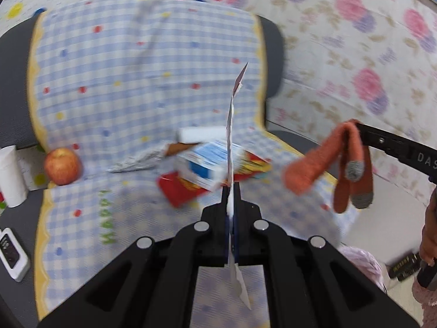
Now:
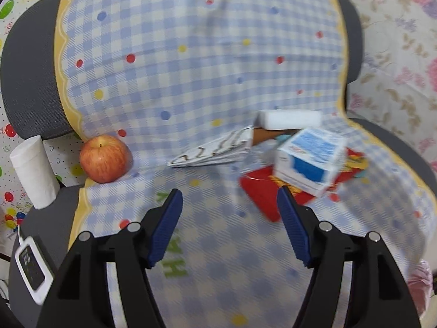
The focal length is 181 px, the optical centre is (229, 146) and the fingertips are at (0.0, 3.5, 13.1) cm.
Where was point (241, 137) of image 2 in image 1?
[158, 149]
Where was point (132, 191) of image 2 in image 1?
[83, 190]
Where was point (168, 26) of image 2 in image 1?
[109, 66]
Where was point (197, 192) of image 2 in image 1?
[126, 189]
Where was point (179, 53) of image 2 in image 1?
[115, 87]
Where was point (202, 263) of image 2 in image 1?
[126, 234]
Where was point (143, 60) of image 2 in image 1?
[91, 91]
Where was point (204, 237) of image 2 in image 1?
[128, 217]
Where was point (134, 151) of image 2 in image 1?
[84, 161]
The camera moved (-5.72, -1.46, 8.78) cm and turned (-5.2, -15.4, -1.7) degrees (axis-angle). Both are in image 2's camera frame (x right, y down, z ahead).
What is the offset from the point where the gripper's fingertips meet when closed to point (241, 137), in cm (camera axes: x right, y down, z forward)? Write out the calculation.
In image 1: (158, 149)
Lens distortion: too large to triangulate
Depth by eye ≈ 23.7 cm
Right of the camera = (x − centre x) × depth ÷ focal length = (241 − 229) × 23.7 ÷ 181 = 1.6 cm
Down from the camera = (y − centre y) × depth ÷ focal length = (137 − 146) × 23.7 ÷ 181 = -1.2 cm
Offset = (right, down, depth) − fingertips = (1.6, -1.2, 23.7) − (0.0, 3.5, 13.1) = (1.6, -4.7, 10.6) cm
If I closed now, would that point be between the fingertips? no
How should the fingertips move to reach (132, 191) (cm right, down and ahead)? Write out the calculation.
In image 1: (83, 190)
Lens distortion: too large to triangulate
Depth by eye ≈ 21.6 cm
Right of the camera ≈ -13.2 cm
Down from the camera ≈ 6.1 cm
Offset = (right, down, depth) − fingertips = (-13.2, 6.1, 21.6) − (0.0, 3.5, 13.1) = (-13.2, 2.6, 8.5) cm
If I closed now, would that point be between the fingertips? no
